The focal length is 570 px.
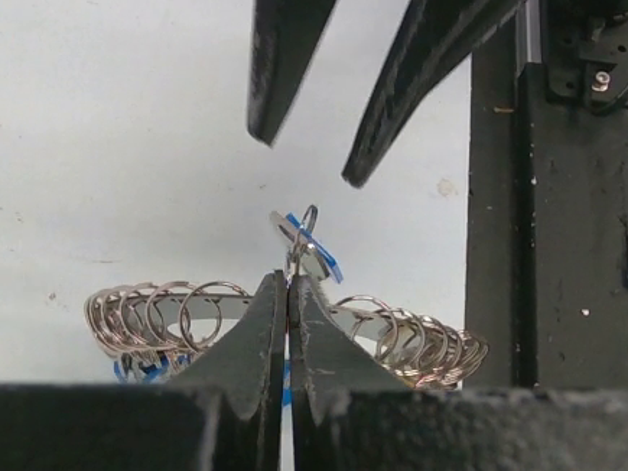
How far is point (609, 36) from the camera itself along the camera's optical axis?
1.379 feet

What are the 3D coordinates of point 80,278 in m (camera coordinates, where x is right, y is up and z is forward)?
(-0.143, -0.026, 0.340)

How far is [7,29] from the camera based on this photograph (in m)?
0.403

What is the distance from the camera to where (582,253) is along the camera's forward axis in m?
0.366

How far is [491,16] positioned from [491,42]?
35.7cm

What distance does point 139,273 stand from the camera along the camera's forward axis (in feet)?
1.126

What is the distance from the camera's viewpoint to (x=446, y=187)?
381mm

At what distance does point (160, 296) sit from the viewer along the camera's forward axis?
0.569 feet

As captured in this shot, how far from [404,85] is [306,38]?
0.098ft

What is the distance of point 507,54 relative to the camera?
43.9 cm

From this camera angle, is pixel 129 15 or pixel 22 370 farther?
pixel 129 15

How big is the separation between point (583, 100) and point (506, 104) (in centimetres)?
5.2

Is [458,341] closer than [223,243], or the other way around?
[458,341]

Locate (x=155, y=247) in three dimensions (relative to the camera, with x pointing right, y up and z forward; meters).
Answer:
(-0.100, -0.008, 0.350)

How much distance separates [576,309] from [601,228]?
0.060 m

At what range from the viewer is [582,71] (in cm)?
40.8

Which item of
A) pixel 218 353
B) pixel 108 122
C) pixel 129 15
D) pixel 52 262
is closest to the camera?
pixel 218 353

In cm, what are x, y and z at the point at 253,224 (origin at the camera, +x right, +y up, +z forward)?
(-3.9, 0.7, 36.0)

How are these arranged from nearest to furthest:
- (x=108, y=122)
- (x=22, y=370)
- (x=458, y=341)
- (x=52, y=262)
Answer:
(x=458, y=341) < (x=22, y=370) < (x=52, y=262) < (x=108, y=122)

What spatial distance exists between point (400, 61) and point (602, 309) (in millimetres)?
297

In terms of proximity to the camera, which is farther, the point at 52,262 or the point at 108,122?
the point at 108,122

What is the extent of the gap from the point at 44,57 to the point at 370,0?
24.8 centimetres

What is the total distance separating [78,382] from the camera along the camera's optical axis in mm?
318
